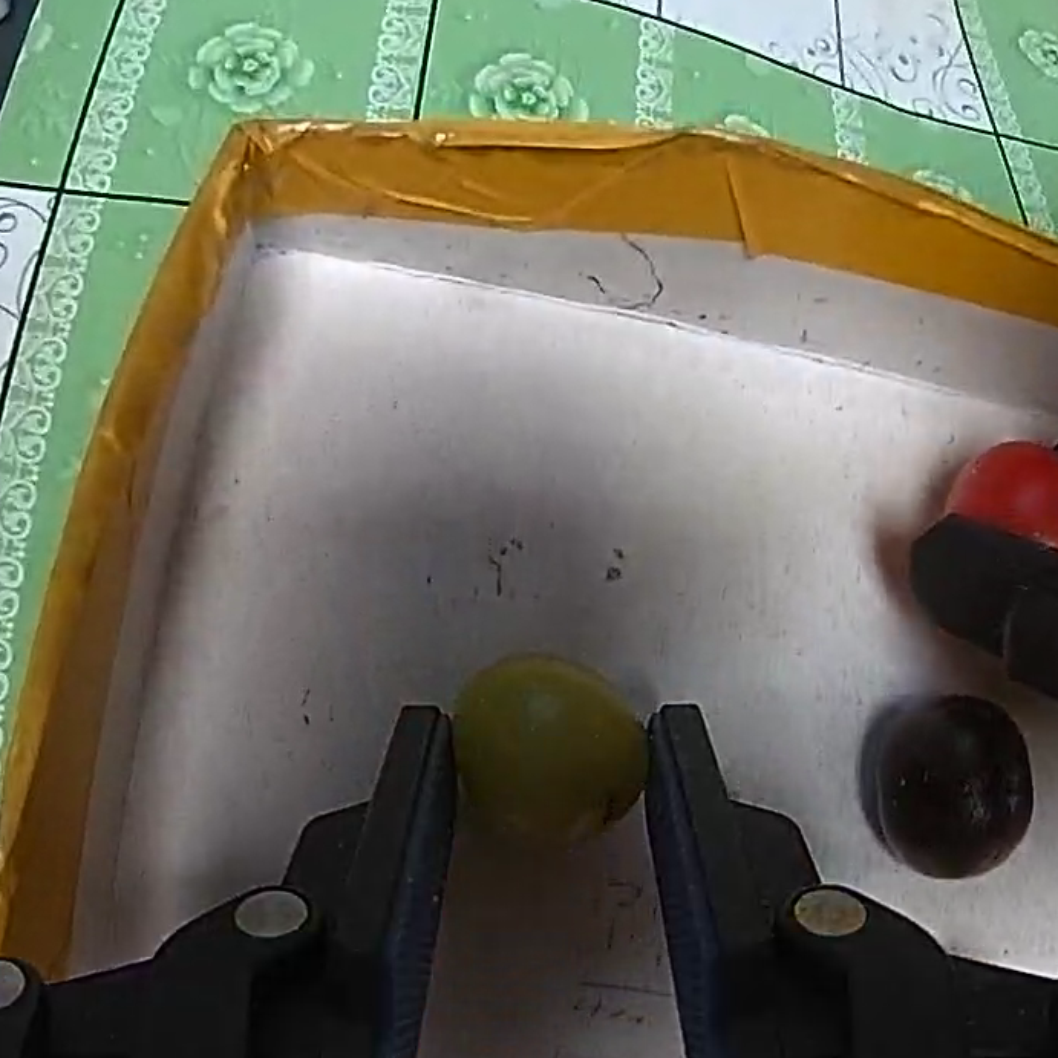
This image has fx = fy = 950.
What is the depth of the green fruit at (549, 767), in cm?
12.6
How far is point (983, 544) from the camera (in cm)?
12.3
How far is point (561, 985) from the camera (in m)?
0.122
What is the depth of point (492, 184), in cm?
13.1
